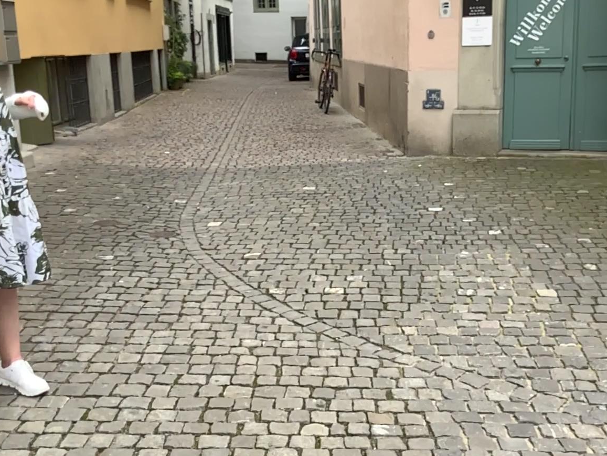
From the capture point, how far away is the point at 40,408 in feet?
10.6

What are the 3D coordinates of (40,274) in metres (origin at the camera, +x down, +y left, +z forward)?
(0.18, 1.00, 3.23)

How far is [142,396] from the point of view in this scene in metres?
3.33

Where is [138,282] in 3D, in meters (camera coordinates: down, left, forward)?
(0.31, 0.94, 4.81)

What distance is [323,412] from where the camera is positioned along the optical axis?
3.21 m

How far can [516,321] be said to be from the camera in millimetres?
4161

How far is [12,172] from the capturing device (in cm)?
310

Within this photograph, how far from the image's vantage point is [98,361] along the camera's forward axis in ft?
12.1

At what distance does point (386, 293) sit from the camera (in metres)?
4.63

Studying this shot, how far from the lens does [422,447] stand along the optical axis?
2.93 metres

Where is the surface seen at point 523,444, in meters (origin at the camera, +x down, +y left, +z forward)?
(0.77, -0.79, 2.95)

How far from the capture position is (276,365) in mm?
3670
